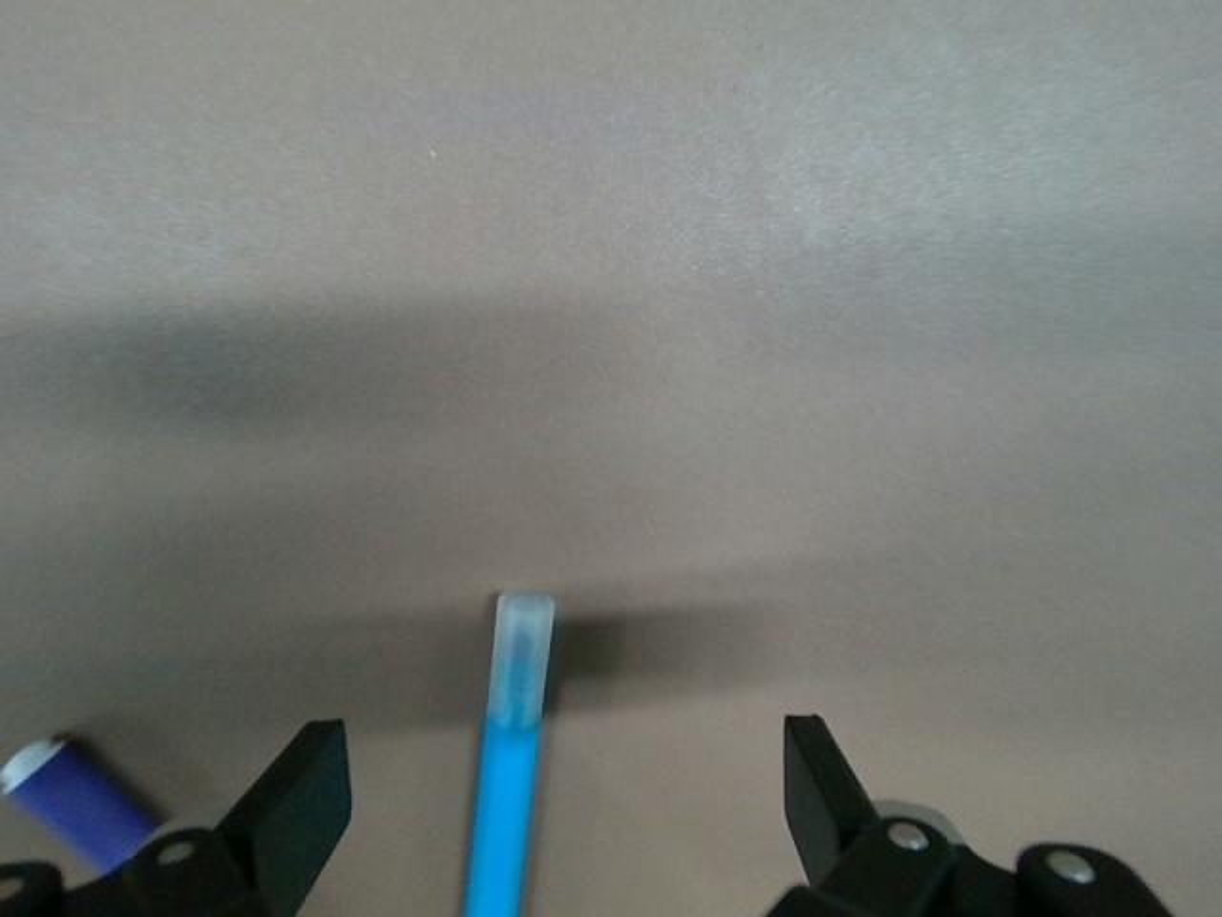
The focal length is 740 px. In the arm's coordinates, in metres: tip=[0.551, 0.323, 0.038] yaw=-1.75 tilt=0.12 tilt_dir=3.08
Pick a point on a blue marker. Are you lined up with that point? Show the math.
Blue marker: at (524, 616)
Going straight down, the gripper lands at: (572, 643)
Gap right in the image ≈ -0.012 m
Gap up in the image ≈ 0.010 m
Image right, in the arm's axes = (cos(yaw), sin(yaw)) = (cos(-1.75), sin(-1.75)) = (-0.178, -0.984)
Image up, in the arm's axes = (-sin(yaw), cos(yaw)) = (0.984, -0.178)
Move = gap right × image right + gap up × image up = -0.012 × (-0.178, -0.984) + 0.010 × (0.984, -0.178) = (0.012, 0.010) m
Target = tip + move = (0.551, 0.323) + (0.012, 0.010) = (0.563, 0.333) m
Length of the move = √(0.012² + 0.010²) = 0.016 m
Lined up (within 0.02 m)? 0.016 < 0.02, so yes
